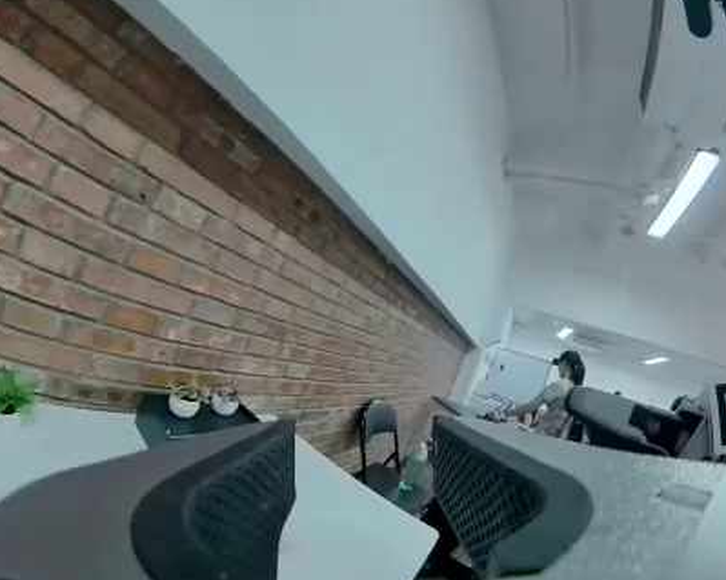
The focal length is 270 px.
is the camera less than 1000 mm away from the spot at pixel (388, 157) Answer: yes
Please report the distance between the lens and the spot at pixel (275, 239). Reply in plain English. Answer: Roughly 718 mm.
Say how far the spot at pixel (275, 239) is from the spot at pixel (339, 348). Reply in plain English. Answer: About 548 mm apart.
